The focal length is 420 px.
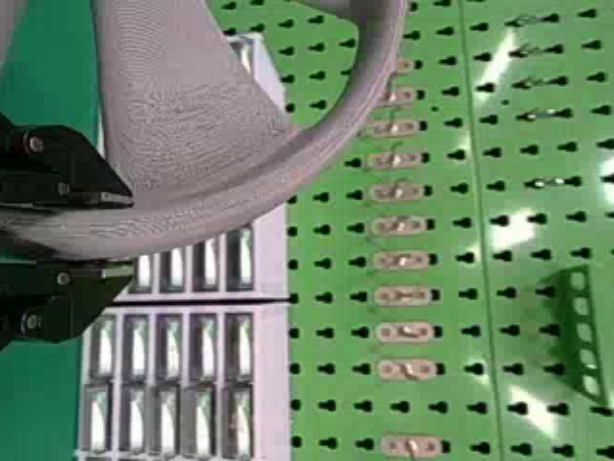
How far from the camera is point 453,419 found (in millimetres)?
548

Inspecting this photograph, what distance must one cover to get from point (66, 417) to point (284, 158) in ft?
1.57

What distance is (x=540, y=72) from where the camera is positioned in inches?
23.79

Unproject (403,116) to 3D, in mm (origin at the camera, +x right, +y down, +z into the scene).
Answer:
(145, -172, 627)

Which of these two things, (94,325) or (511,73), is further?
(511,73)

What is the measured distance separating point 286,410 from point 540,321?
14.15 inches

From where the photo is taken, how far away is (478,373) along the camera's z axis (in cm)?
56.1

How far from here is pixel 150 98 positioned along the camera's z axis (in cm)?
13.8

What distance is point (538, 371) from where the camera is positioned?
1.776 ft

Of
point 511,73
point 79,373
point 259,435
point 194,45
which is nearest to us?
point 194,45

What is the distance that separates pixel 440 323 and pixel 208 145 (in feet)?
1.65

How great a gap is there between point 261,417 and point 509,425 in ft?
1.07

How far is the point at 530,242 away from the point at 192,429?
1.602 feet

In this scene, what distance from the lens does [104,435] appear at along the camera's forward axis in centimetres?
45.6

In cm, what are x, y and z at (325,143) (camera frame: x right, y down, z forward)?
(0.6, -3.0, 14.3)

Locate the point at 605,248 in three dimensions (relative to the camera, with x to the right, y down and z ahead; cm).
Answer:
(39.6, 2.4, 55.3)

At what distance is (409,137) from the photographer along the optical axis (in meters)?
0.62

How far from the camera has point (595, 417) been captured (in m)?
0.52

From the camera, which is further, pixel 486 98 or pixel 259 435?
pixel 486 98

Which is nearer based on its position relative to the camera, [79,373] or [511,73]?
[79,373]

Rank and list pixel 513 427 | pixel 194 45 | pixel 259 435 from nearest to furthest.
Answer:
pixel 194 45
pixel 259 435
pixel 513 427

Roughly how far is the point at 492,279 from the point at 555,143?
0.699ft

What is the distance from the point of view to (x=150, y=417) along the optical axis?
45.2 centimetres
